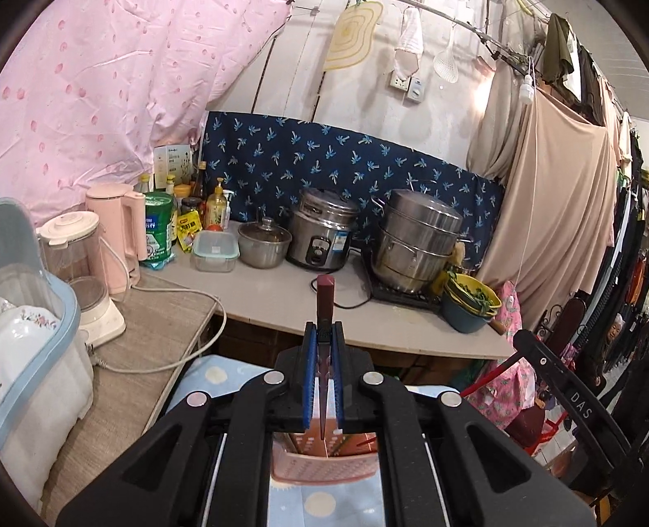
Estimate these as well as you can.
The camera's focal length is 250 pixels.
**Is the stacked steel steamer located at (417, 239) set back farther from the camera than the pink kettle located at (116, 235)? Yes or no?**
yes

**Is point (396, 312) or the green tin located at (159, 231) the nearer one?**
the green tin located at (159, 231)

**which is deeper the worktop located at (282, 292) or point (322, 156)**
point (322, 156)

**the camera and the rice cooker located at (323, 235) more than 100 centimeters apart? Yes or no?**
no

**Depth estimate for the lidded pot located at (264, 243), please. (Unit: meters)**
0.796 meters

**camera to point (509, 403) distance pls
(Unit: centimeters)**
78.0 centimeters

